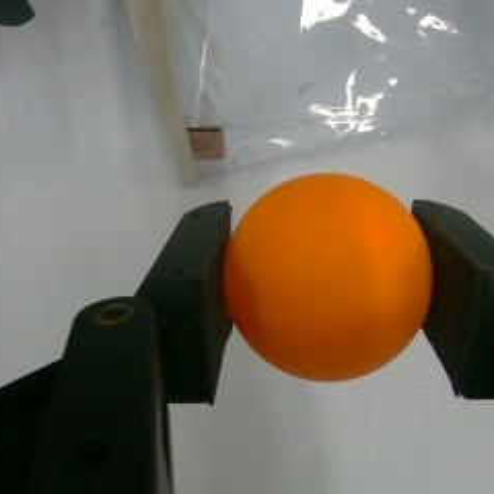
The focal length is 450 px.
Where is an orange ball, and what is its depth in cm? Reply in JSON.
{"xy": [328, 276], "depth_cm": 8.3}
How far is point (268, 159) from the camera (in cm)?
27.4
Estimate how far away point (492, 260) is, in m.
0.078
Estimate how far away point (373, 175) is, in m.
0.270
